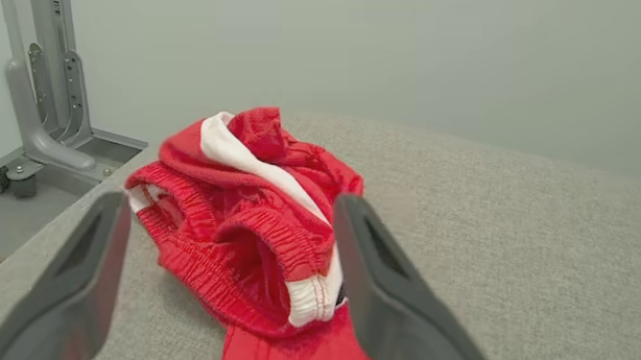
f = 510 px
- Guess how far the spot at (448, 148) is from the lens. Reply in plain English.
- Along the camera's viewing axis, the spot at (448, 148) is 45.7 cm out.
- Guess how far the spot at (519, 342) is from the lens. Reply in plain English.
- Along the camera's viewing axis, the spot at (519, 342) is 27.4 cm out.
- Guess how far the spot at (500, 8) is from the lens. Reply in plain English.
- Along the camera's viewing axis, the spot at (500, 8) is 69.6 cm out.
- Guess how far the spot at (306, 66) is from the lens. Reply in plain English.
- Along the camera's viewing axis, the spot at (306, 66) is 80.4 cm out.
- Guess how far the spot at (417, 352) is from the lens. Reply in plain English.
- Along the camera's viewing axis, the spot at (417, 352) is 7.6 cm out.
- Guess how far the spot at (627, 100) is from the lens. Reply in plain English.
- Along the camera's viewing axis, the spot at (627, 100) is 71.0 cm out.
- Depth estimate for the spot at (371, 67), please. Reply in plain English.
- The depth at the spot at (371, 67) is 77.7 cm.
